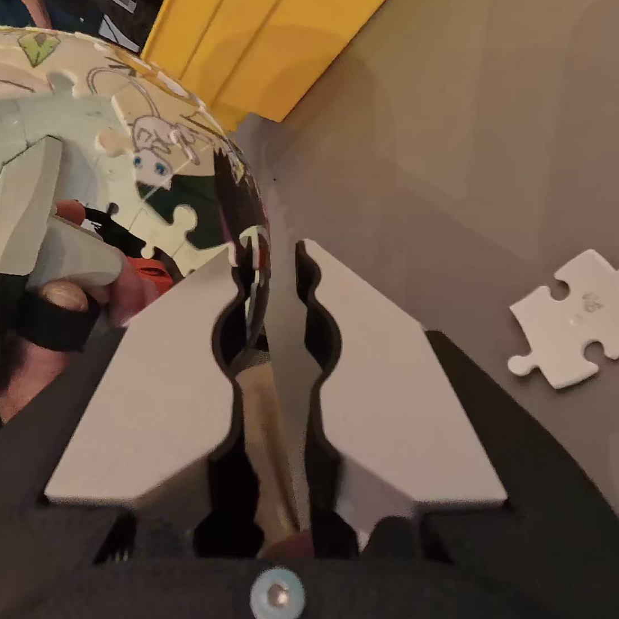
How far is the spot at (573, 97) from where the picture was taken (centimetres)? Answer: ~14.1 cm
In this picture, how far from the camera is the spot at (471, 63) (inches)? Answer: ~7.0 in
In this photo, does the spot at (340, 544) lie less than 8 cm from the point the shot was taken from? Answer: no
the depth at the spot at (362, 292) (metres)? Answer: ~0.108 m
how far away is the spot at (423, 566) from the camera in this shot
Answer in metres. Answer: ~0.055 m
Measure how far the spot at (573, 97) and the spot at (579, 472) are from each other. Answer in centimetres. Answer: ~11.9 cm
